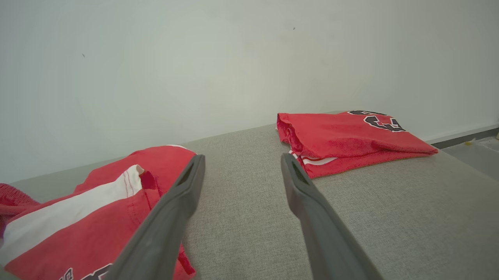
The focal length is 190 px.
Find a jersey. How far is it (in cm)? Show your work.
Pixel: (347, 132)
Edges: (290, 146), (423, 141)
Apparent size = √((423 − 290)² + (146 − 141)²) = 133 px
Actual size ≈ 20.5 cm
Distance = focal length × actual size / apparent size = 190 × 20.5 / 133 = 29.3 cm
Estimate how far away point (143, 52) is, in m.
0.505
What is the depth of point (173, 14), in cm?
47.7
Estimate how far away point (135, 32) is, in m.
0.484
